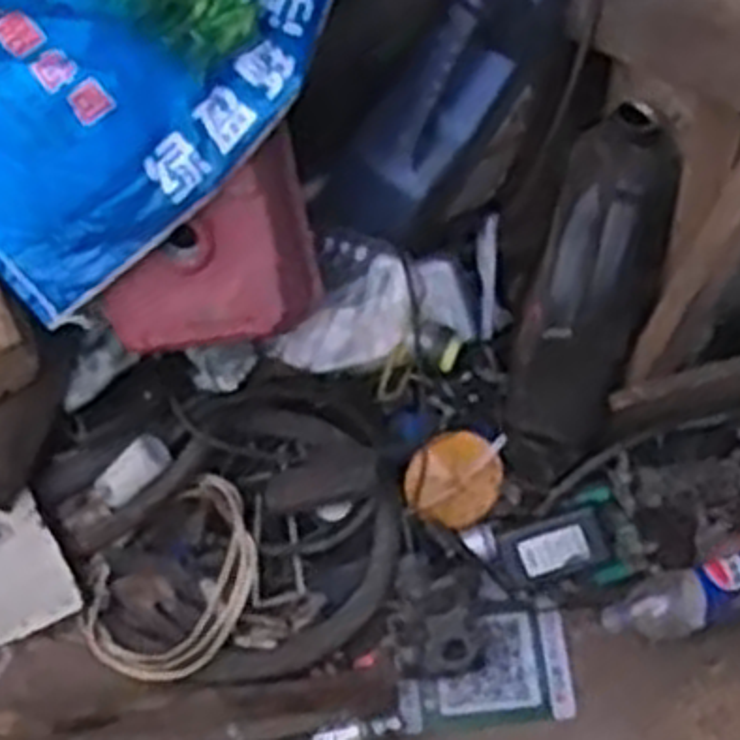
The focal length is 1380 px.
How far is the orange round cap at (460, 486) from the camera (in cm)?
134.2
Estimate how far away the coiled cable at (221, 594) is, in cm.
132.1
